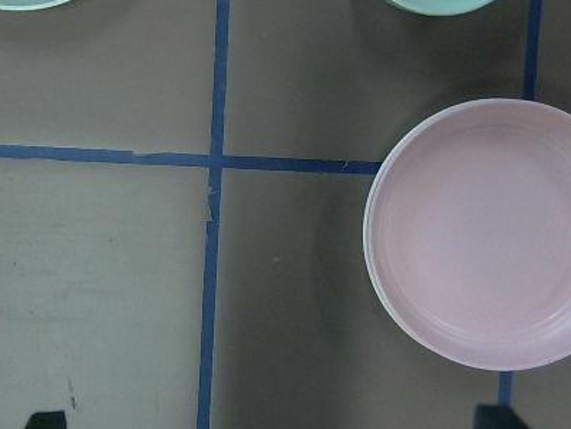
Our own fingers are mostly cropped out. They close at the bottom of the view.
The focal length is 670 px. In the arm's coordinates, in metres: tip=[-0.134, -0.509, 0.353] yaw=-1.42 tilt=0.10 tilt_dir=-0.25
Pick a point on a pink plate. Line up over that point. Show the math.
Pink plate: at (502, 217)
Going straight down, the gripper lands at: (216, 250)
Error right in the image ≈ 0.222 m
Error up in the image ≈ 0.021 m
Image right, in the arm's axes = (cos(yaw), sin(yaw)) = (cos(-1.42), sin(-1.42)) = (0.150, -0.989)
Image up, in the arm's axes = (-sin(yaw), cos(yaw)) = (0.989, 0.150)
Move = error right · image right + error up · image up = 0.222 · (0.150, -0.989) + 0.021 · (0.989, 0.150) = (0.054, -0.216) m
Goal = tip + move = (-0.134, -0.509) + (0.054, -0.216) = (-0.080, -0.725) m
Length of the move = √(0.054² + (-0.216)²) = 0.223 m
Lined up to begin with (within 0.02 m)? 0.223 ≥ 0.02, so no
